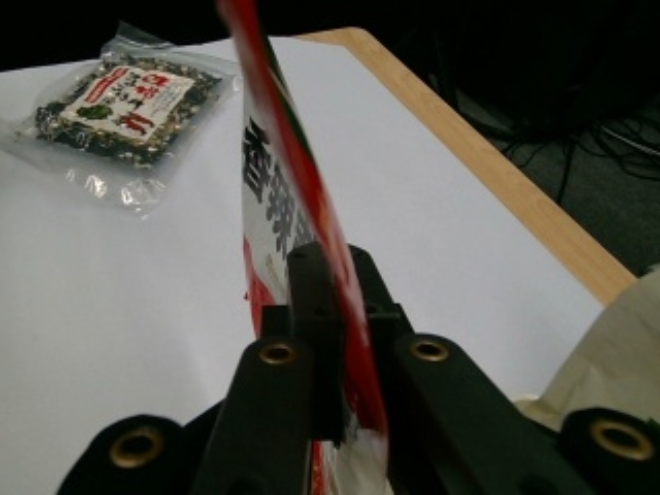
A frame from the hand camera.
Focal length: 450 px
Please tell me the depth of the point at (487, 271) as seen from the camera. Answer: 39.7cm
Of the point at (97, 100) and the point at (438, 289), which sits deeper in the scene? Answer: the point at (97, 100)
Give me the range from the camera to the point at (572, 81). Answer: 148.8cm
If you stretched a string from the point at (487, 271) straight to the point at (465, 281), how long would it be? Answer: 2.5cm
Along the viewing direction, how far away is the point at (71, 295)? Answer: 32.7cm
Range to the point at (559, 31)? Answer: 141.5cm
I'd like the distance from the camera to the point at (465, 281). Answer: 38.7cm
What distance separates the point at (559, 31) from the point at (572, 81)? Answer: 16.2cm
